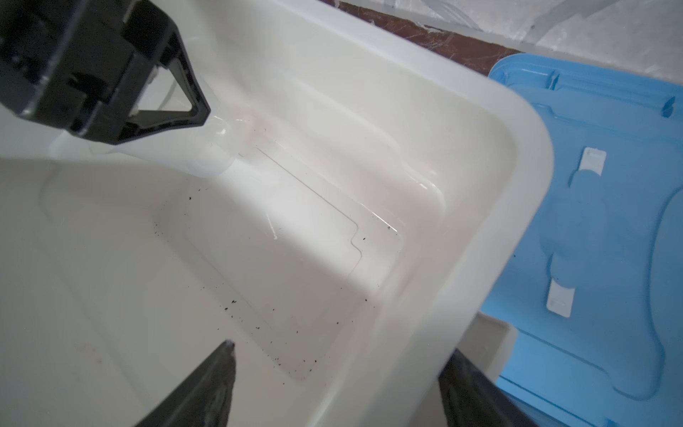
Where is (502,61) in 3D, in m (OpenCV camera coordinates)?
(0.199, -0.169, 0.282)

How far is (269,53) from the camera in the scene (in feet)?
0.601

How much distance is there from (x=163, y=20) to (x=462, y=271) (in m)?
0.166

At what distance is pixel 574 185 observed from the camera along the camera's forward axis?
0.796 ft

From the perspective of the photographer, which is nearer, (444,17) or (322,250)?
(322,250)

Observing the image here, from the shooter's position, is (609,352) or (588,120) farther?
(588,120)

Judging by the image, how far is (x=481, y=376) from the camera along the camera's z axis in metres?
0.073

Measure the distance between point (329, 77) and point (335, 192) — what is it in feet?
0.454

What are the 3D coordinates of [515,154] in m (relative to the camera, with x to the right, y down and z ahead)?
(0.072, -0.022, 0.095)

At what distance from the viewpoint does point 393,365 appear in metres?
0.080

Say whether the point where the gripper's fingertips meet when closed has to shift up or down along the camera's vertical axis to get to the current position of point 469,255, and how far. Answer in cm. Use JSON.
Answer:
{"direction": "up", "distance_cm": 3.7}

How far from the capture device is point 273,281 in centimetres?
26.5

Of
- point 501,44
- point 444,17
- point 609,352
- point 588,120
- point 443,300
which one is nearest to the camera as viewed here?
point 443,300

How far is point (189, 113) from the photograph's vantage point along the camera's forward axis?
0.555ft

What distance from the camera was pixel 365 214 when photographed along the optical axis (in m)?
0.270

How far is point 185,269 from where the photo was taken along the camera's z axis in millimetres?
281

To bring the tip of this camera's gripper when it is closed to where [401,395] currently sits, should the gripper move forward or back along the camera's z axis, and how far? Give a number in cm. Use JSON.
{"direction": "back", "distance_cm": 1.7}

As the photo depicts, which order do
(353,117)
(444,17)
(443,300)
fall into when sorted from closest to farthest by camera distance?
(443,300), (353,117), (444,17)

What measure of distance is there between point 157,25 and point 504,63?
0.340m

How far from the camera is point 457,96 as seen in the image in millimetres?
107

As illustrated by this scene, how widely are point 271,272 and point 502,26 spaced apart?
1.397ft

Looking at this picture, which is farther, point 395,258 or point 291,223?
point 291,223

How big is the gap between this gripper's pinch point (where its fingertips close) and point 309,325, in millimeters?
163

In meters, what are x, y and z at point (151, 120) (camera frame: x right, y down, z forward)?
(-0.107, -0.053, 0.143)

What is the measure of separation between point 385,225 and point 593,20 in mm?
328

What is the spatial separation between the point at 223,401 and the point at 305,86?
7.20 inches

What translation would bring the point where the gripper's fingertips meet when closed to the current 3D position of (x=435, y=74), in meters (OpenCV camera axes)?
(0.048, -0.111, 0.016)
